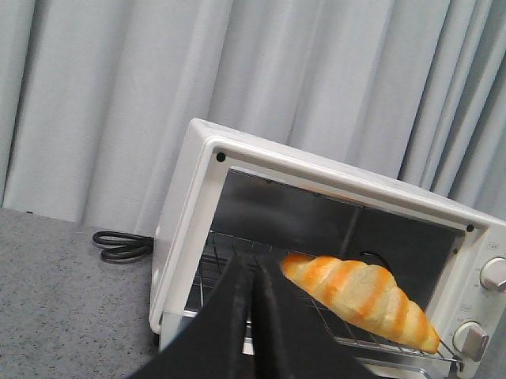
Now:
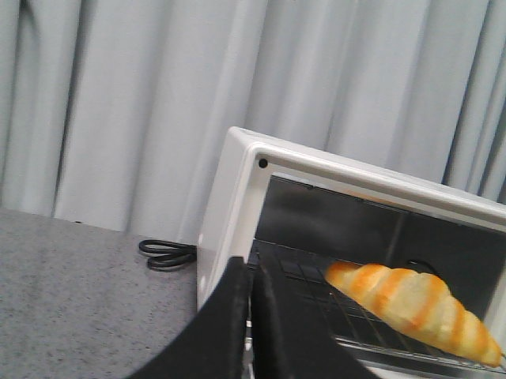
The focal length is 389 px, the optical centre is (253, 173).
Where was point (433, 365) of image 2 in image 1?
[376, 352]
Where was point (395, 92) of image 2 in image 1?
[355, 88]
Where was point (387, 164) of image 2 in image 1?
[346, 158]
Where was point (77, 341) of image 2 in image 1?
[21, 336]
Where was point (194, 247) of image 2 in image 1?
[152, 239]
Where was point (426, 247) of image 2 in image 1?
[379, 240]
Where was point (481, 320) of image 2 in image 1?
[423, 309]
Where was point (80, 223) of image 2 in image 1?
[31, 213]
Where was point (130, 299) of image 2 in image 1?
[80, 292]
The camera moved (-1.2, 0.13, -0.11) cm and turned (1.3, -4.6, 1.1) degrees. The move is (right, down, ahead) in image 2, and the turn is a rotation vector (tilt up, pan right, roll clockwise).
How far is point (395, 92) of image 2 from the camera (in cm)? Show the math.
Same point in image 1: (355, 88)
Lens distortion: small
With the camera's turn undone = (355, 88) rotated by (-1.3, 4.6, -1.1) degrees = (387, 93)
Disparity in x = 387 - 395 = -8 px, too small to triangulate
Depth: about 61.9 cm
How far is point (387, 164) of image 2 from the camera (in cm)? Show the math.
Same point in image 1: (346, 158)
Lens distortion: small
With the camera's turn undone = (346, 158) rotated by (-1.3, 4.6, -1.1) degrees = (379, 164)
Disparity in x = 379 - 387 = -8 px, too small to triangulate
Depth: about 63.6 cm
